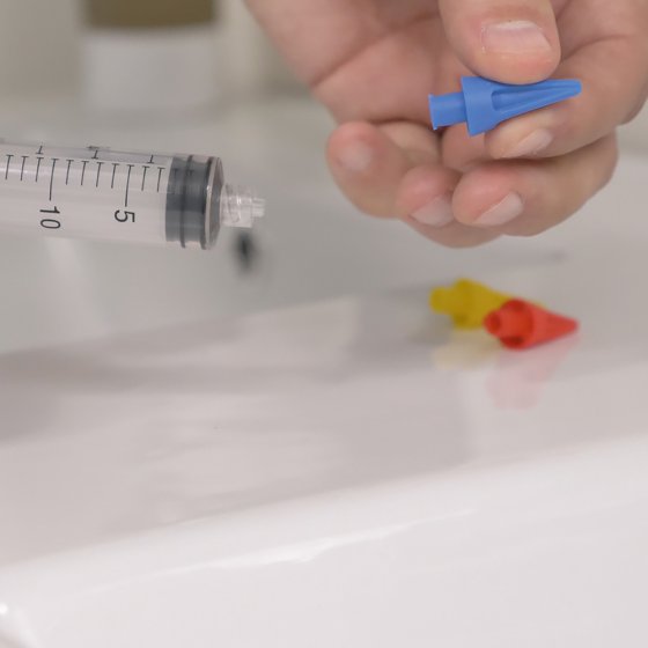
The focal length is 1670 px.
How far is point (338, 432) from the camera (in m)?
0.369
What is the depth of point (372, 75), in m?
0.462
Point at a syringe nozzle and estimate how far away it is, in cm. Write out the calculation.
Position in the image: (241, 206)
Edge pixels: (221, 194), (262, 218)
Span in pixels = √((262 - 221)² + (218 - 194)²) = 48 px
Real span ≈ 1.1 cm
Depth = focal length × real span / span in pixels = 1670 × 1.1 / 48 = 38.3 cm
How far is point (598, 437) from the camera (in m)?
0.354
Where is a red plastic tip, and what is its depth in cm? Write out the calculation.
Position in the image: (527, 325)
Edge pixels: (484, 323), (577, 326)
Span in pixels = √((577 - 484)² + (326 - 323)²) = 93 px
Real span ≈ 2.3 cm
Depth = focal length × real span / span in pixels = 1670 × 2.3 / 93 = 41.3 cm
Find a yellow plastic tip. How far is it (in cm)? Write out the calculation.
Position in the image: (466, 302)
Edge pixels: (429, 302), (509, 300)
Span in pixels = √((509 - 429)² + (302 - 300)²) = 80 px
Real span ≈ 2.1 cm
Depth = focal length × real span / span in pixels = 1670 × 2.1 / 80 = 43.8 cm
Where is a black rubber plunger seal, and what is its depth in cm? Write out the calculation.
Position in the image: (192, 200)
Edge pixels: (190, 243), (194, 157)
Span in pixels = √((194 - 190)² + (243 - 157)²) = 86 px
Real span ≈ 2.0 cm
Depth = focal length × real span / span in pixels = 1670 × 2.0 / 86 = 38.8 cm
